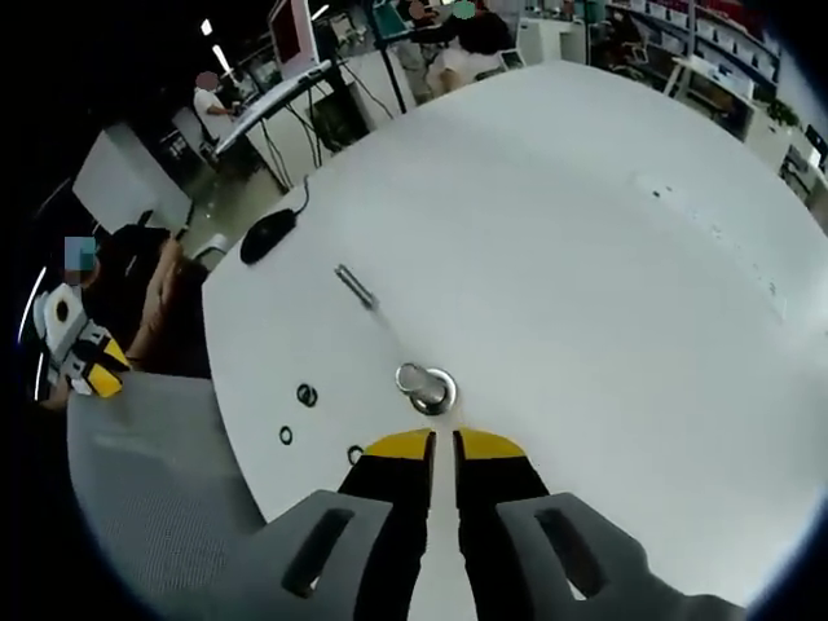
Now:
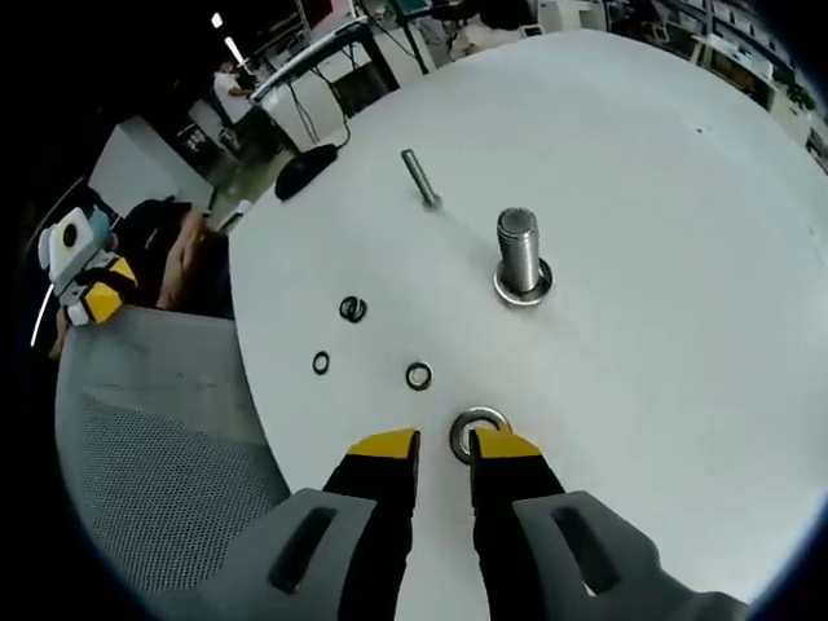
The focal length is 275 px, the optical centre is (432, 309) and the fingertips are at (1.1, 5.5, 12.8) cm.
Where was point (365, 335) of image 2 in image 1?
[321, 417]
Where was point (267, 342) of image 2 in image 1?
[241, 408]
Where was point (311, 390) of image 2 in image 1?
[280, 454]
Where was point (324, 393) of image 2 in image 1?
[291, 458]
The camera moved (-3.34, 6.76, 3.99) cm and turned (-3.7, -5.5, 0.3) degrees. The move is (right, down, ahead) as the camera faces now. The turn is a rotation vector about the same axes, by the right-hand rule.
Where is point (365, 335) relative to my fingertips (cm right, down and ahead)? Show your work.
Same point in image 1: (321, 417)
Lens distortion: too large to triangulate
Estimated depth ≈ 19.6 cm
Right of the camera = (x - centre x) · depth / focal length = (365 - 432) · 19.6 / 275 = -4.8 cm
Down from the camera = (y - centre y) · depth / focal length = (335 - 309) · 19.6 / 275 = 1.9 cm
Offset = (right, down, depth) - fingertips = (-4.8, 1.9, 19.6) - (1.1, 5.5, 12.8) = (-5.9, -3.6, 6.8) cm
Is that point where the fingertips would close? no
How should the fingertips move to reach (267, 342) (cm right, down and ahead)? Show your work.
Same point in image 1: (241, 408)
Lens distortion: too large to triangulate
Estimated depth ≈ 23.5 cm
Right of the camera ≈ -16.4 cm
Down from the camera ≈ 3.3 cm
Offset = (right, down, depth) - fingertips = (-16.4, 3.3, 23.5) - (1.1, 5.5, 12.8) = (-17.5, -2.2, 10.7) cm
Is that point where the fingertips would close? no
